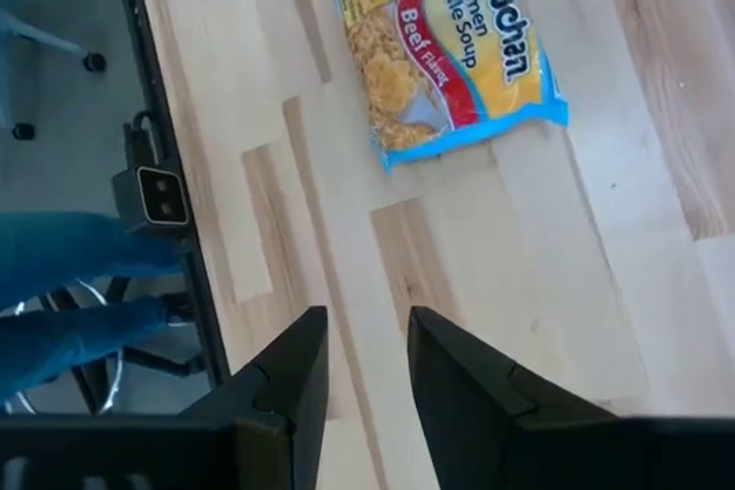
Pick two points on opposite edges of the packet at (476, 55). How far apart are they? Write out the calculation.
Real size ≈ 10.4 cm
Opposite edges: (365, 85), (536, 40)
Apparent size = √((536 − 365)² + (85 − 40)²) = 177 px
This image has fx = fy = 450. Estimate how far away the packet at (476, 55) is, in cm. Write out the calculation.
Distance = focal length × real size / apparent size = 450 × 10.4 / 177 = 26.4 cm
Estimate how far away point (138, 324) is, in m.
1.11
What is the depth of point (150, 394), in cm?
135.5
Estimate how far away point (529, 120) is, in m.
0.28
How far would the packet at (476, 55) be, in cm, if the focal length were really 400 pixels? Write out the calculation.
Distance = focal length × real size / apparent size = 400 × 10.4 / 177 = 23.5 cm
